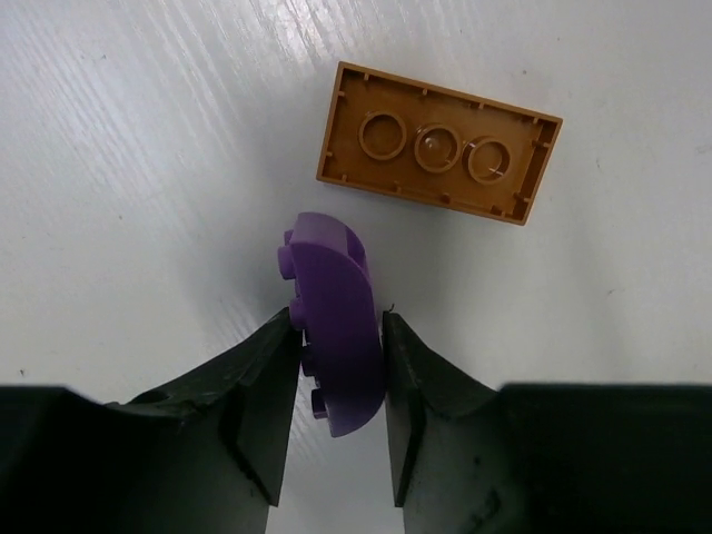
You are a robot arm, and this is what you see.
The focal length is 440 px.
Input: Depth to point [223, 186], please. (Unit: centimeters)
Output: 13.5 cm, roughly.
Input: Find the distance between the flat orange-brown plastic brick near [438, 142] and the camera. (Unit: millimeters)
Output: Somewhere near 125 mm.
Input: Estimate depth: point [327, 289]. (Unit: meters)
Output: Its depth is about 0.116 m.
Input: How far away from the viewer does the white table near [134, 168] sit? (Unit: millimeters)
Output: That's 131 mm.
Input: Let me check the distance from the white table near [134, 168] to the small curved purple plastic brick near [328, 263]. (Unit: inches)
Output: Approximately 2.7 in.
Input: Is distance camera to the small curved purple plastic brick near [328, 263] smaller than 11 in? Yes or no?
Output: yes
